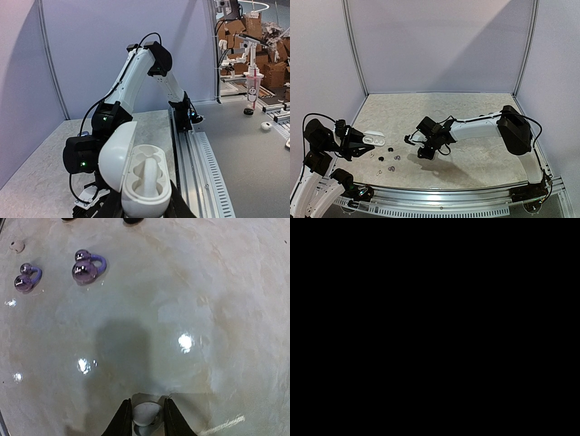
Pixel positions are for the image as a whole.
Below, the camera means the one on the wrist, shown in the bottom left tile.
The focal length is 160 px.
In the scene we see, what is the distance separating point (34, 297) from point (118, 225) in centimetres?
9.9

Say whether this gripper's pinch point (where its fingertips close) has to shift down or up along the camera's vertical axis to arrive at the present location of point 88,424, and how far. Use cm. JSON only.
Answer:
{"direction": "down", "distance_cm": 2.2}

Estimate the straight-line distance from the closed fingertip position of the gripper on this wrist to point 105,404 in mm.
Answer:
30

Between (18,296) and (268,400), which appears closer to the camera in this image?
(268,400)

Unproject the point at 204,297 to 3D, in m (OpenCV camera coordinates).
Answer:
(0.042, -0.021, 0.103)

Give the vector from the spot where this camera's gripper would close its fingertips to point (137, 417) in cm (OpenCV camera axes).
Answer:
(-0.7, 0.5, -0.6)

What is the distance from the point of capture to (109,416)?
9.7cm

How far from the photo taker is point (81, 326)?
0.350ft

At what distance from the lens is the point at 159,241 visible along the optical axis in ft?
0.36

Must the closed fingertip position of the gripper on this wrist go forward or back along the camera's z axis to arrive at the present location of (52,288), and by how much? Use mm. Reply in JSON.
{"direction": "forward", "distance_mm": 19}

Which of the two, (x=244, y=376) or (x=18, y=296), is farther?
(x=18, y=296)

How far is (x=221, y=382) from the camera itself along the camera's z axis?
0.10m

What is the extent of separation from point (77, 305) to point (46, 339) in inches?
1.54

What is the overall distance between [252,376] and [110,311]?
0.382 feet

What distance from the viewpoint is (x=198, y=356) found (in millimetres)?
99

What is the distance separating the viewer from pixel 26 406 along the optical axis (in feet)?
0.33

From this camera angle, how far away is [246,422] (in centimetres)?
8.8

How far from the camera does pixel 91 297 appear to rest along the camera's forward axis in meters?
0.11

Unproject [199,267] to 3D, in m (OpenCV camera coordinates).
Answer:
(0.041, -0.044, 0.106)

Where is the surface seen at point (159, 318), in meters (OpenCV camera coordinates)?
(0.009, -0.005, 0.104)

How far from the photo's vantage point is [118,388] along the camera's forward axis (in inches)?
3.91

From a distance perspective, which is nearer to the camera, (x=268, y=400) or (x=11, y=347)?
(x=268, y=400)

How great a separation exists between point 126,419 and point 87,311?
77mm

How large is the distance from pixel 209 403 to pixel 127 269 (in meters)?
0.11
